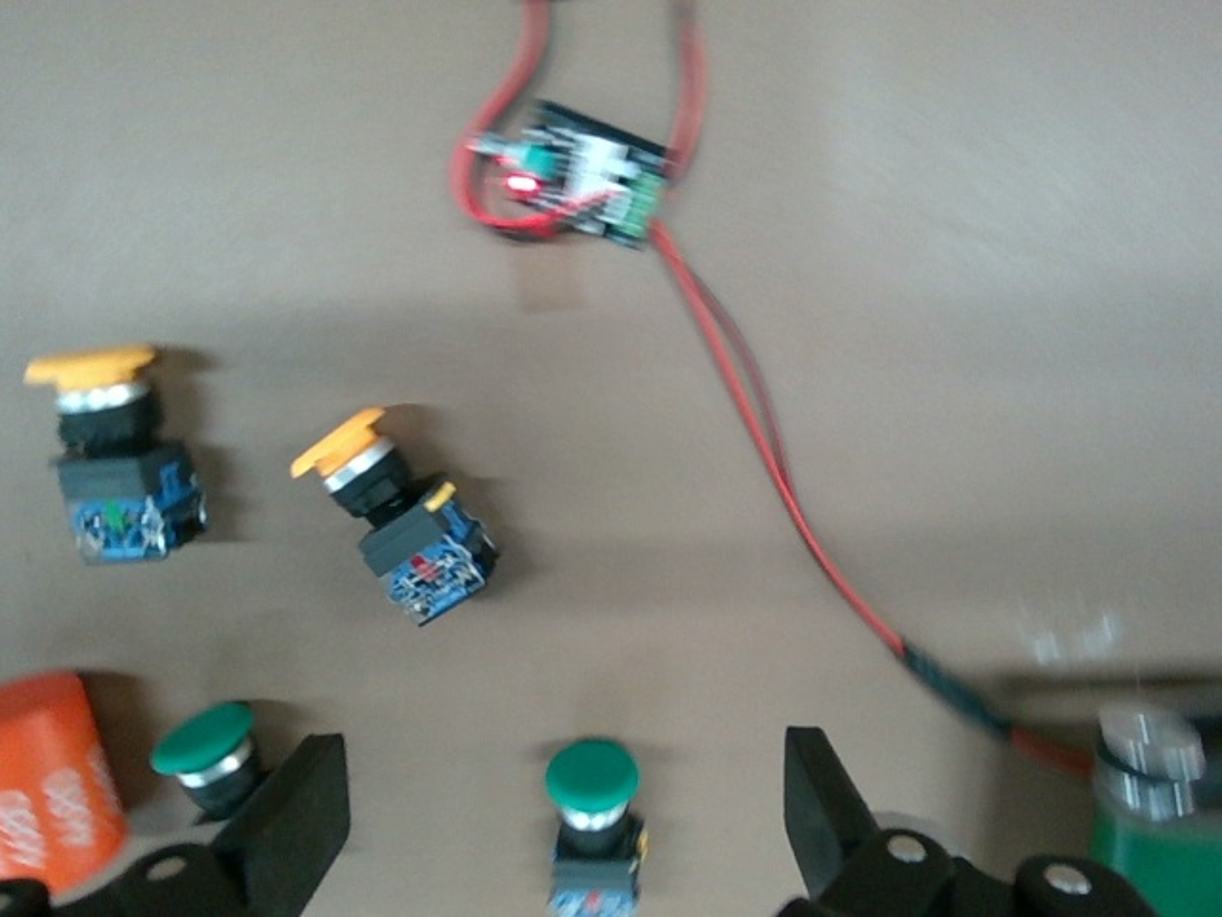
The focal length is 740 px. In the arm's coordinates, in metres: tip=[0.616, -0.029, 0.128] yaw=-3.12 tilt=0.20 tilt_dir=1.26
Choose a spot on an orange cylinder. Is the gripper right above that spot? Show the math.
Orange cylinder: at (54, 793)
Where the gripper would land: (612, 530)
Gap right in the picture ≈ -0.229 m
Gap up in the picture ≈ -0.102 m
Picture right, in the arm's axes = (cos(yaw), sin(yaw)) = (cos(-3.12), sin(-3.12)) = (-1.000, -0.022)
Picture up, in the arm's axes = (-sin(yaw), cos(yaw)) = (0.022, -1.000)
Move = gap right * picture right + gap up * picture up = -0.229 * (-1.000, -0.022) + (-0.102) * (0.022, -1.000) = (0.227, 0.107) m
Goal = tip + move = (0.616, -0.029) + (0.227, 0.107) = (0.843, 0.078) m
Length of the move = sqrt(0.227^2 + 0.107^2) = 0.251 m
Lined up (within 0.02 m)? 0.251 >= 0.02, so no
